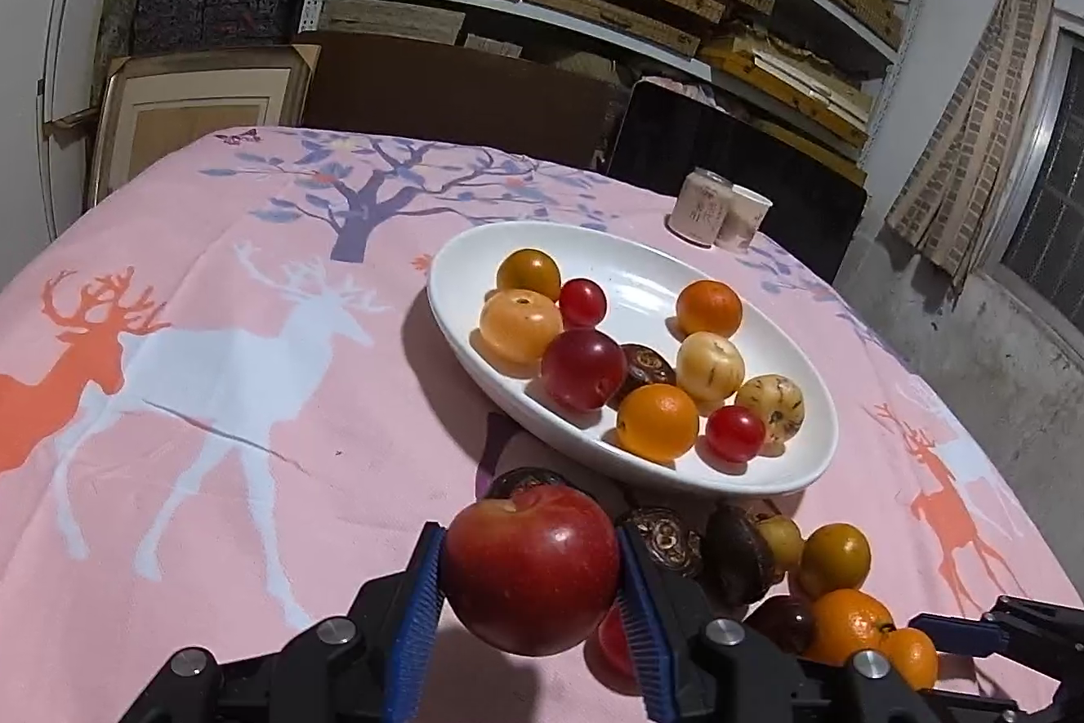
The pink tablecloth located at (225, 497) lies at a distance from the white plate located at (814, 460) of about 274 millimeters.
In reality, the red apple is 40 millimeters wide.
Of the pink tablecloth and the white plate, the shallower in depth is the pink tablecloth.
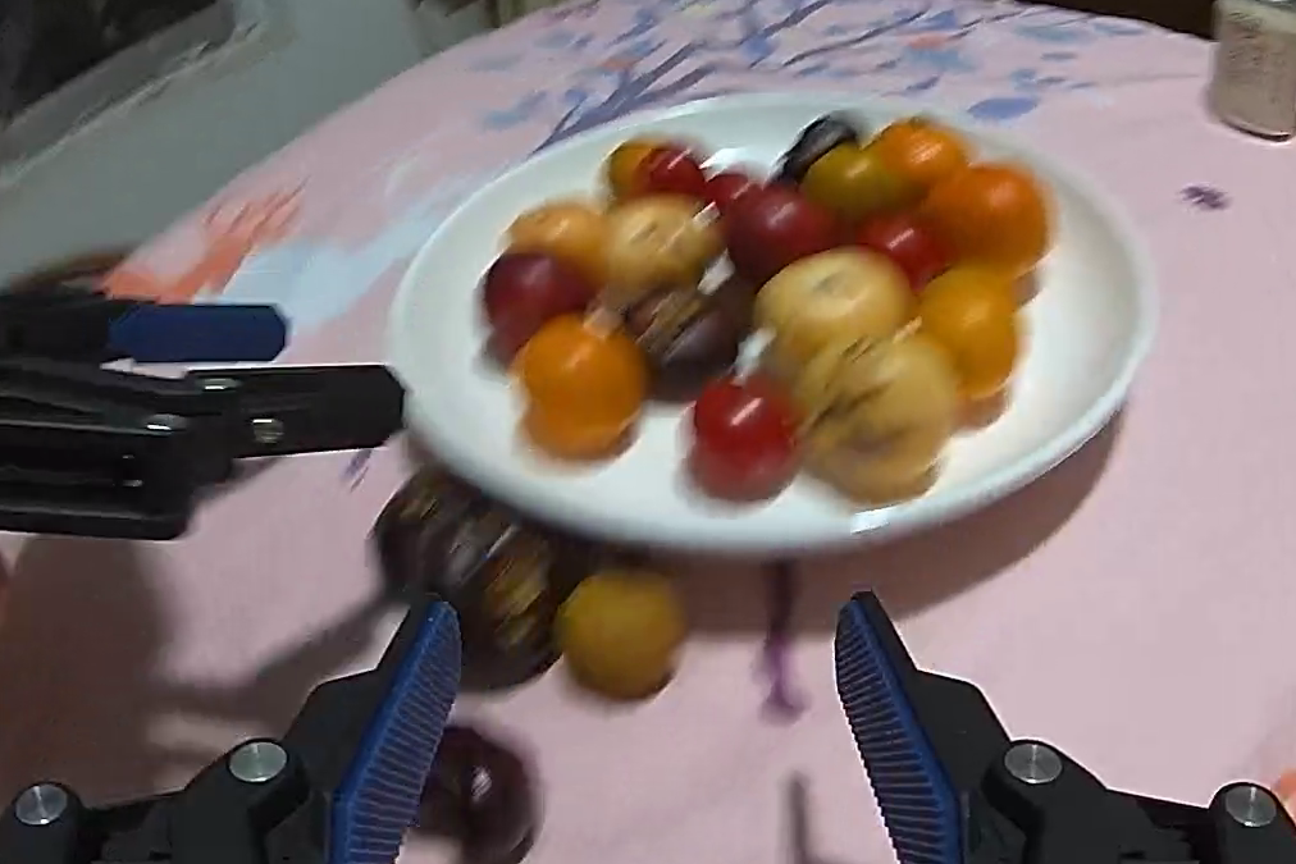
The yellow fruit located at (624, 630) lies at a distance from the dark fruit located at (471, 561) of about 39 millimeters.
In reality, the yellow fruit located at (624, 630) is 30 millimeters wide.
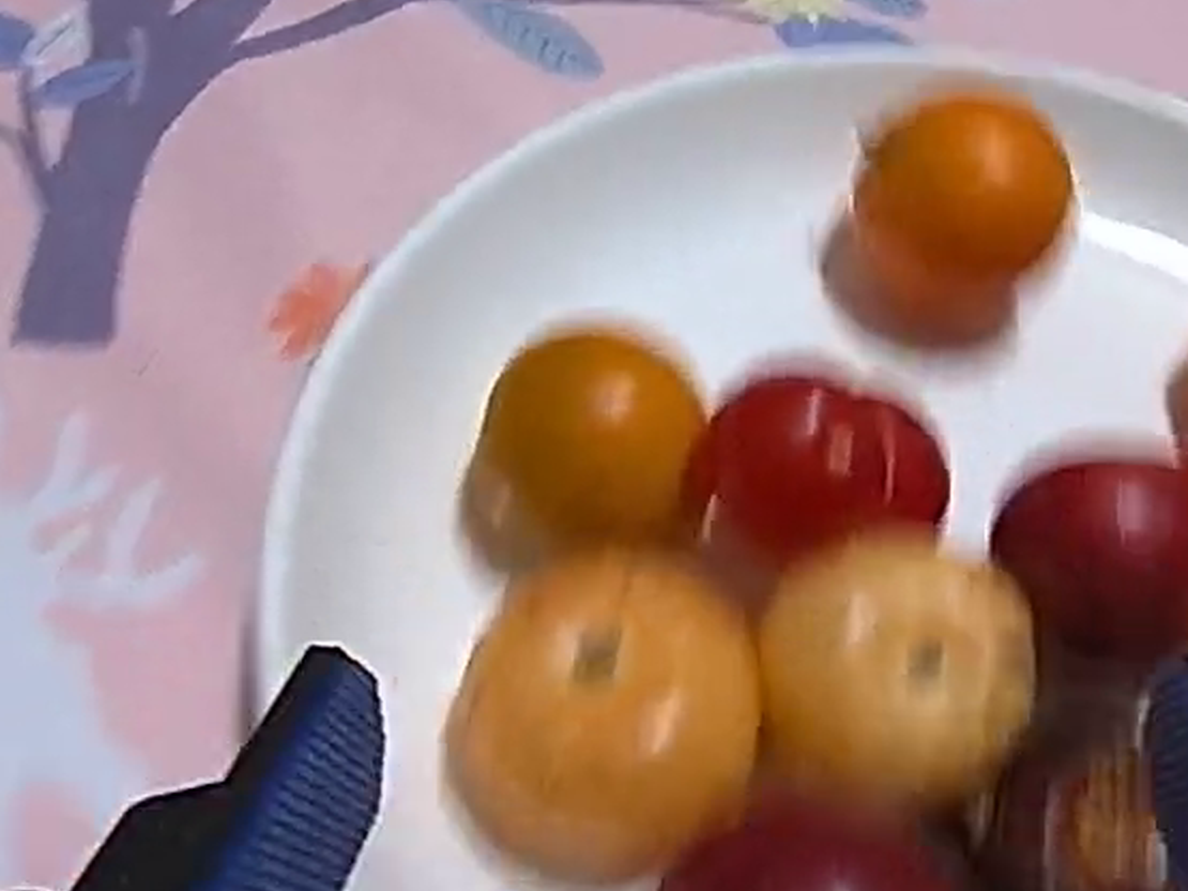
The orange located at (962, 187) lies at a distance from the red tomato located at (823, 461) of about 80 millimeters.
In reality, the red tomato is 27 millimeters wide.
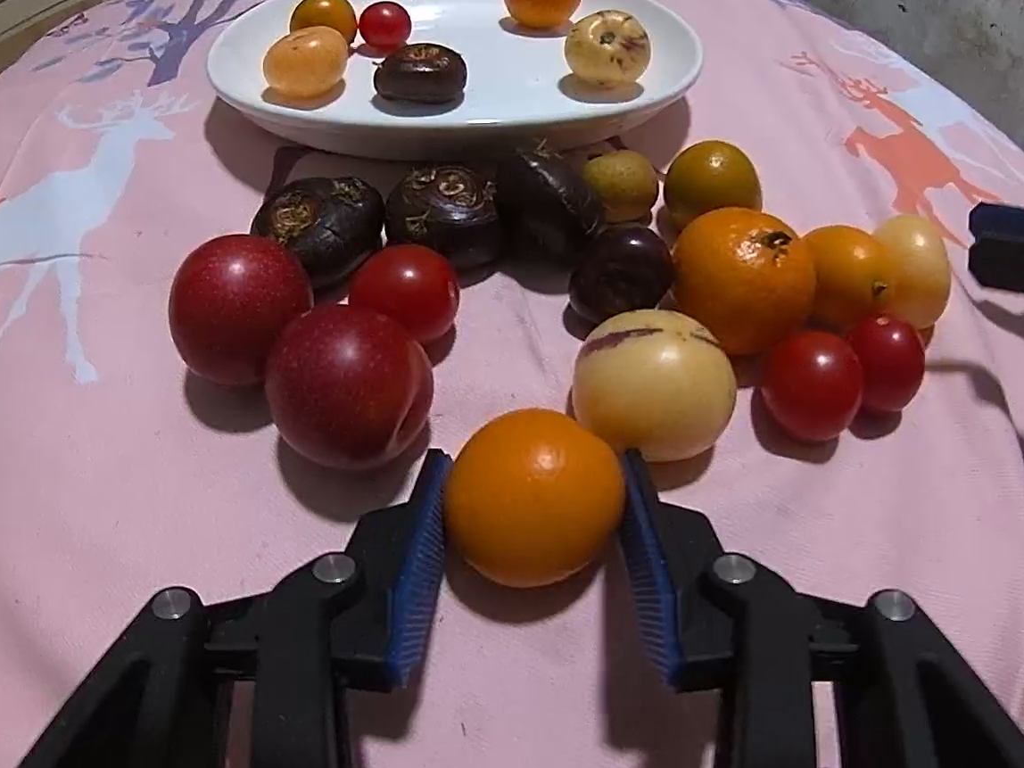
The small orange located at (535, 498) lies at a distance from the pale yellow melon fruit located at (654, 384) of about 39 millimeters.
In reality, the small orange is 34 millimeters wide.
